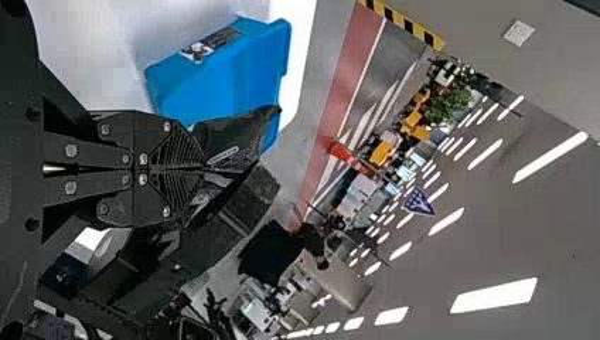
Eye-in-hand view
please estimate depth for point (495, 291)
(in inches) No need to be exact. about 114 in
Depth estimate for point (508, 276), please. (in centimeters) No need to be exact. about 291 cm
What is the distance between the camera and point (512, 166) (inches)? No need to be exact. about 186 in
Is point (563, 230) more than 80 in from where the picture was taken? yes
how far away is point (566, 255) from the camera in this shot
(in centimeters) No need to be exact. about 253 cm
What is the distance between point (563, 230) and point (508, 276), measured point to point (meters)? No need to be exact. about 0.65 m
